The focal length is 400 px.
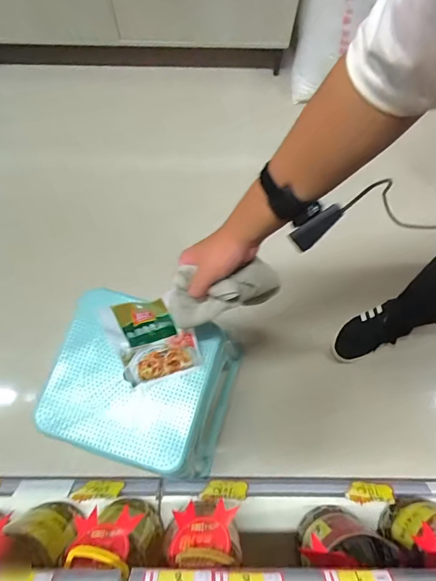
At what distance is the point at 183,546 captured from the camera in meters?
0.625

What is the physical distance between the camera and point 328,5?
1216mm

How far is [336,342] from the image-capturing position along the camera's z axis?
3.935 ft

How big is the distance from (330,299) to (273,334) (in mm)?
210

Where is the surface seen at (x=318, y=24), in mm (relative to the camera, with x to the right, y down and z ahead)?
(316, -840, 1262)

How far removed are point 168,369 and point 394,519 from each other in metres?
0.582

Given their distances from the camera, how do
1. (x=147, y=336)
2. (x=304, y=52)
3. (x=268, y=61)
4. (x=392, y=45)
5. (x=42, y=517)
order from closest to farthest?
(x=392, y=45) → (x=147, y=336) → (x=42, y=517) → (x=304, y=52) → (x=268, y=61)

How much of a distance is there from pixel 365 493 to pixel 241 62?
150.0 cm

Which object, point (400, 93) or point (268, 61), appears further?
point (268, 61)

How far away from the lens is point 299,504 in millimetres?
898

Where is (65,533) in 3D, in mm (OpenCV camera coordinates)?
(-302, 481, 793)

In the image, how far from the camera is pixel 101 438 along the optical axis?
670 mm

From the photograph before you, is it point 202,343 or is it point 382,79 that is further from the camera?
point 202,343

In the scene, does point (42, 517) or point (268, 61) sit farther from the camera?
point (268, 61)

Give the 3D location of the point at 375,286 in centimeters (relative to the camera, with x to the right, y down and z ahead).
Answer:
(49.0, -1.1, 124.7)

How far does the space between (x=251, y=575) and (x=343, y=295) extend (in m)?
0.868

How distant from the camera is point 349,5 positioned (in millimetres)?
1225

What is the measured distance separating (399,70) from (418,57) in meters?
0.040

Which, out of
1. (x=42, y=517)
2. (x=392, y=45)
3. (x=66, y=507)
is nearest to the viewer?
(x=392, y=45)

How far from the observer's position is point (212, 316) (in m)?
0.587

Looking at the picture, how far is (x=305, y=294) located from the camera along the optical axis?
1223 mm

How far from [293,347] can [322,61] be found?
98.4 centimetres

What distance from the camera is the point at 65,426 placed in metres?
0.665
